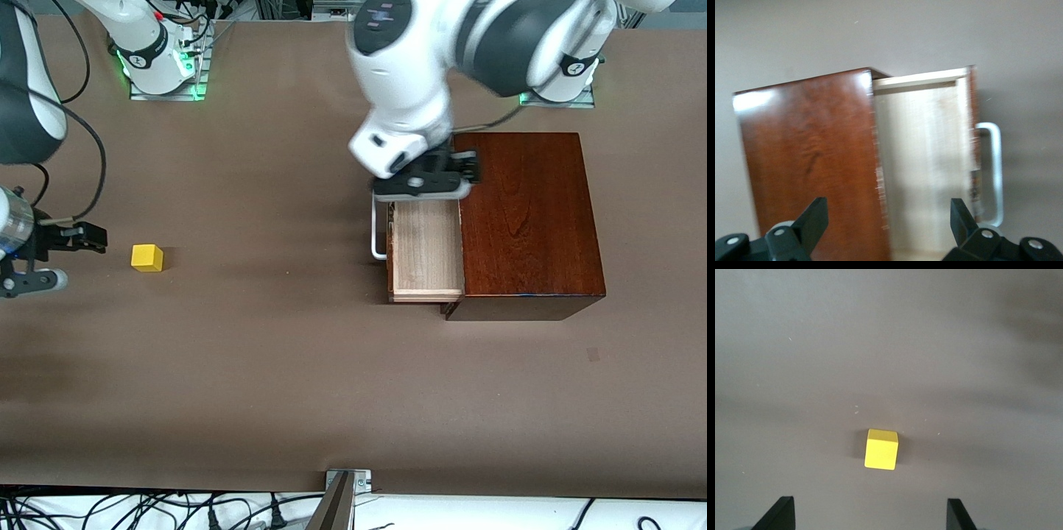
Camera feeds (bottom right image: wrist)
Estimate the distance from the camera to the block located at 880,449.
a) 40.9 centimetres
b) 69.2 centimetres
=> a)
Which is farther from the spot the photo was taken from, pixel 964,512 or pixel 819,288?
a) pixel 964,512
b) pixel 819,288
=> b)
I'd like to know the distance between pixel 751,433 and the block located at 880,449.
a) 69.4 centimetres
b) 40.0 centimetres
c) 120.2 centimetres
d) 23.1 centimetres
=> d)
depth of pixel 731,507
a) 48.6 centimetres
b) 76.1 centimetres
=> a)
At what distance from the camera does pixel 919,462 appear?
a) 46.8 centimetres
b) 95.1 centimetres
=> a)
